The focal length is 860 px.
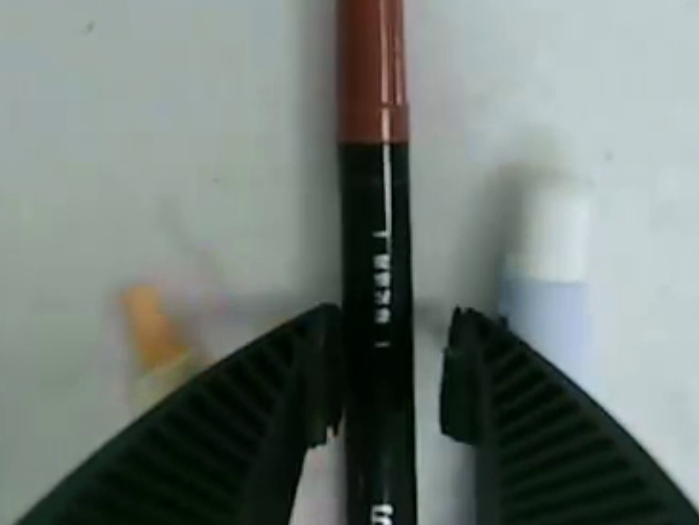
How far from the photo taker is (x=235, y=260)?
0.148 metres

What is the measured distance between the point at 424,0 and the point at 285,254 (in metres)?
0.049

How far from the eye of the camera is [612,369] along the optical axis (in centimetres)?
15.3

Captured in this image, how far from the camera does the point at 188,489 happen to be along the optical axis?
0.096m

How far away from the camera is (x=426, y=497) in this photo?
15.8 cm

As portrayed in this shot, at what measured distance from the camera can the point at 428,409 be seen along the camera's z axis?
155mm

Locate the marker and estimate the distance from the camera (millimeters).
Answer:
(373,212), 140 millimeters

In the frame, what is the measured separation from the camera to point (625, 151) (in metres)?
0.145

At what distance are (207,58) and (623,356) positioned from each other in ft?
0.291

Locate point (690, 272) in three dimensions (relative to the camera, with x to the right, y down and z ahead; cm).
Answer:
(6.0, 0.2, 15.0)

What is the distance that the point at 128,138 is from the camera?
0.142 metres

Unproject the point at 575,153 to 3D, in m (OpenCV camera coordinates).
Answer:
(0.039, -0.019, 0.145)

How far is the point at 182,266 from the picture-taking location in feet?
0.484

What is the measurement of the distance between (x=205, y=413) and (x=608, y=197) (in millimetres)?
79
